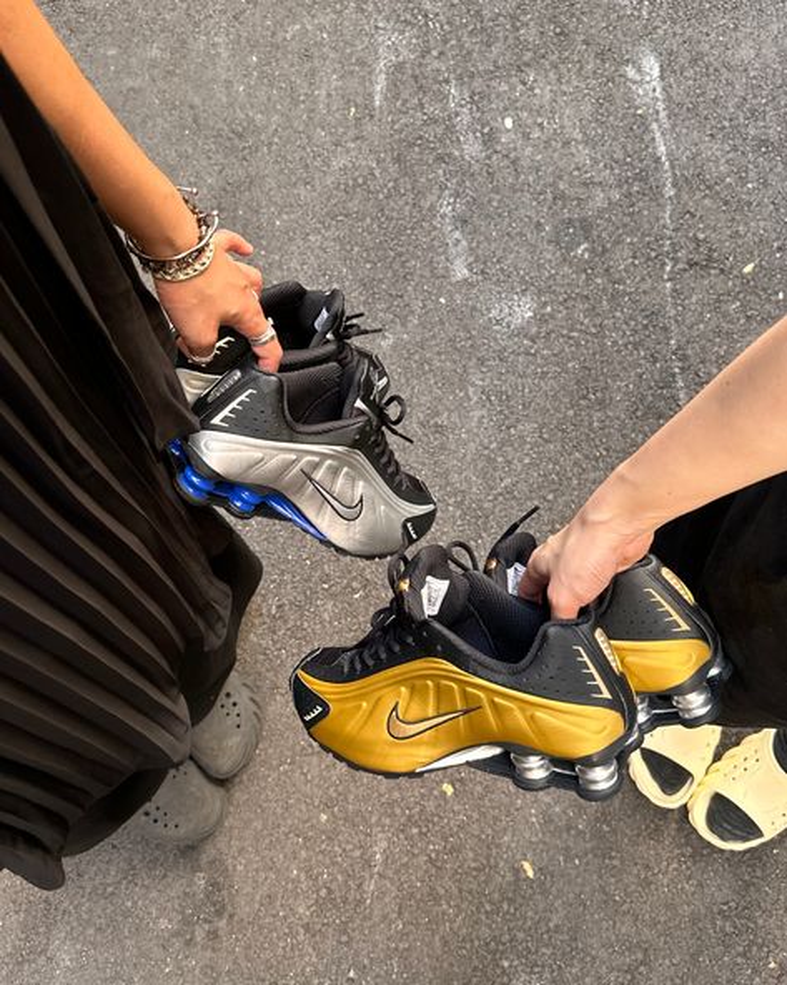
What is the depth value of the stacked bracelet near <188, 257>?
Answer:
956 millimetres
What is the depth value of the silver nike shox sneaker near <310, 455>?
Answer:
1131 millimetres
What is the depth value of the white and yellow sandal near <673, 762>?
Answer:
1371 millimetres
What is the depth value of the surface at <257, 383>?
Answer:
1062 millimetres
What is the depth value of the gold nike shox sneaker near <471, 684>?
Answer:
1096 millimetres
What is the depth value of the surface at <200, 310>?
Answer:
990 millimetres
